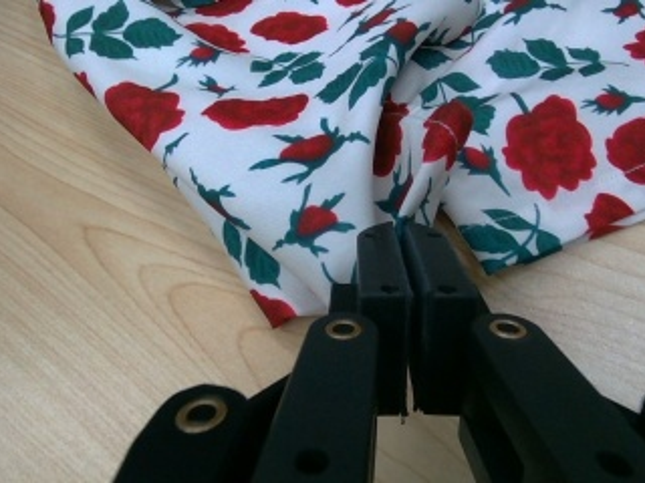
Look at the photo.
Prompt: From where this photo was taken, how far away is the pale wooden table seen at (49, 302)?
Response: about 0.152 m

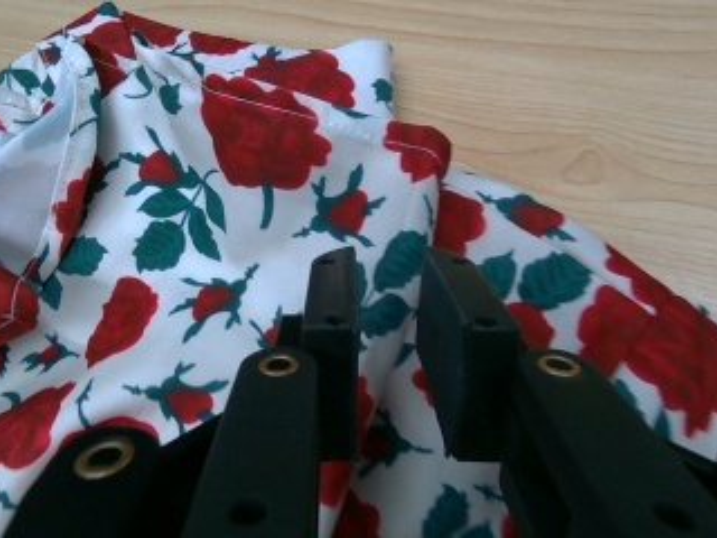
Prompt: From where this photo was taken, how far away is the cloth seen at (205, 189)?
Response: about 0.155 m

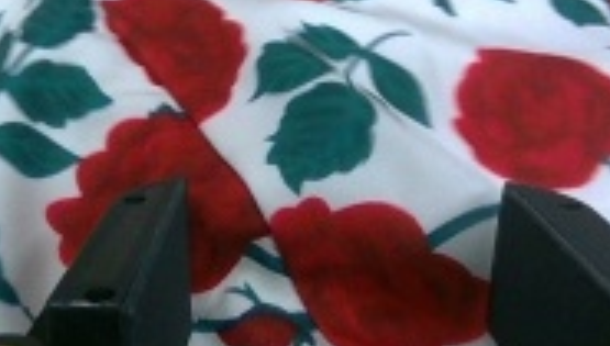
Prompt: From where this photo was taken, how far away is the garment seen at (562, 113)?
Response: about 0.138 m

